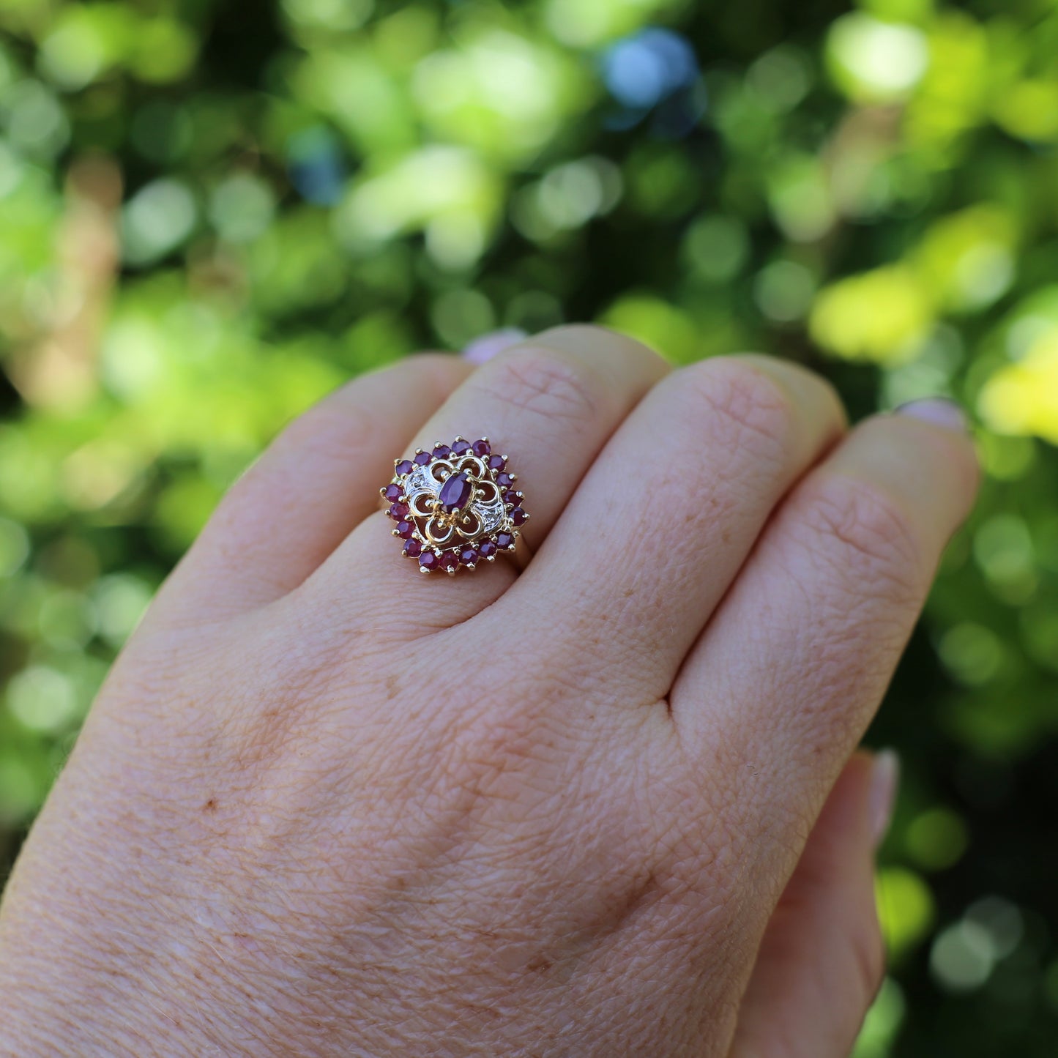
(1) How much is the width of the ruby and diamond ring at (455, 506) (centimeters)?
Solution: 1.5
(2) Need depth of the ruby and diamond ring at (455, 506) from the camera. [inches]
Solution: 5.9
